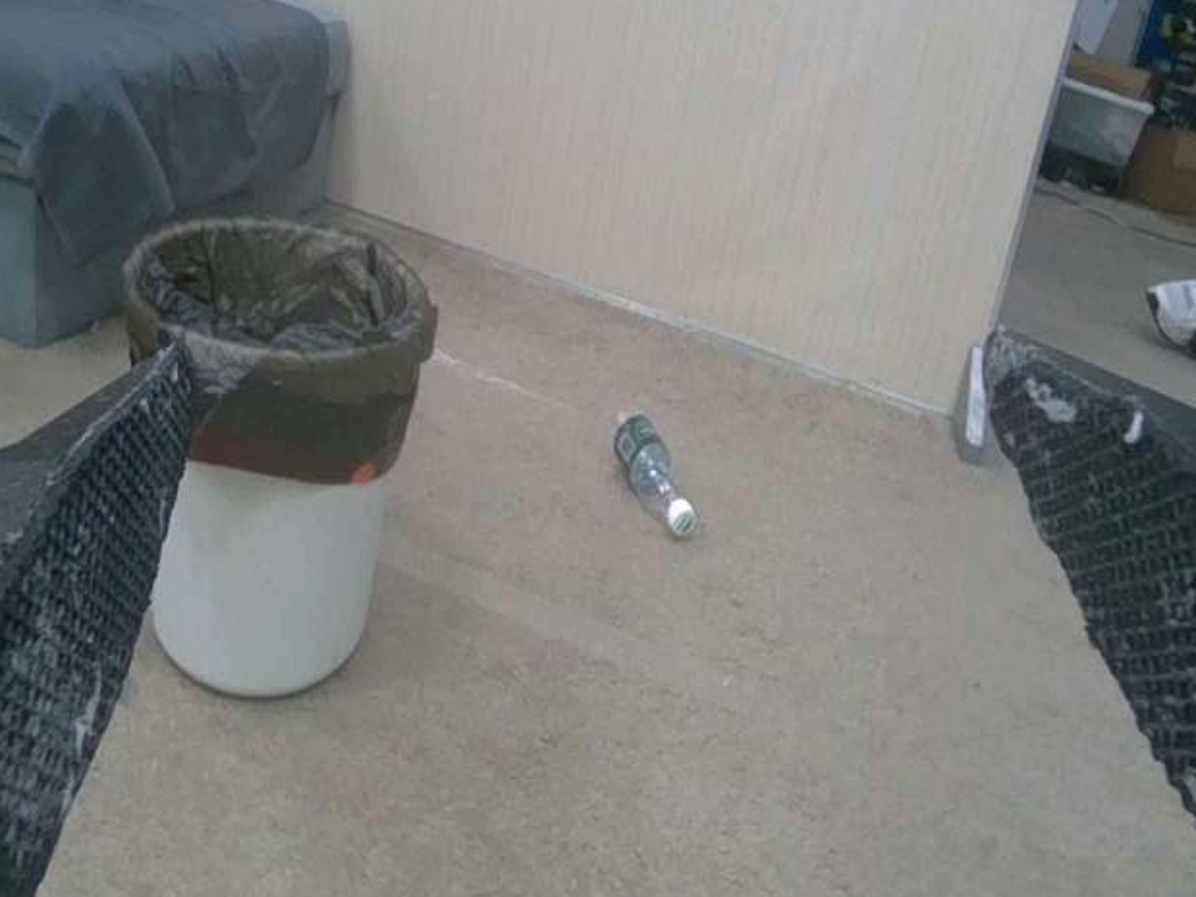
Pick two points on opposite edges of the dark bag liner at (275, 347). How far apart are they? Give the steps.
True size ≈ 22.4 cm
Endpoints: (125, 322), (418, 371)
Apparent size = √((418 - 125)² + (371 - 322)²) = 297 px
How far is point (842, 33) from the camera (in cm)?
151.6
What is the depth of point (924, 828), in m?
0.834
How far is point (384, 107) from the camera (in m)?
1.784
